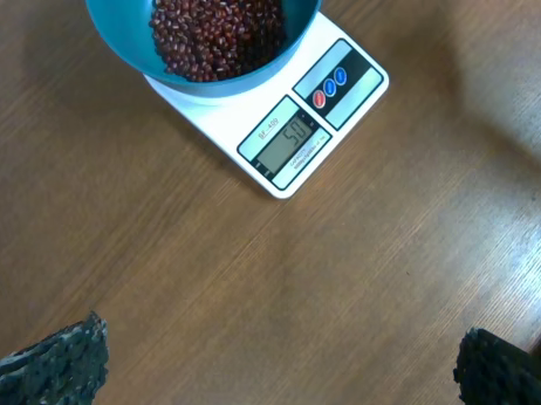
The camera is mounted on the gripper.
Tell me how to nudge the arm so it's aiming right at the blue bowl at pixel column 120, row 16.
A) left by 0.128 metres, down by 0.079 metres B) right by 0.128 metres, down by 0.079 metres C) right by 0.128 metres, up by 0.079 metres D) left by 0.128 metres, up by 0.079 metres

D)

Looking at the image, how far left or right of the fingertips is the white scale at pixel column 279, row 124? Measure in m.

Left by 0.008 metres

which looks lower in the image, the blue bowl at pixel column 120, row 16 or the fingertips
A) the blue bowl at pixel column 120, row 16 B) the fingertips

B)

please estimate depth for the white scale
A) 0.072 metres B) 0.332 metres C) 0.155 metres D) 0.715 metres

B)

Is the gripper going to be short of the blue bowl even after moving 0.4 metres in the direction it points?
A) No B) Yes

A)

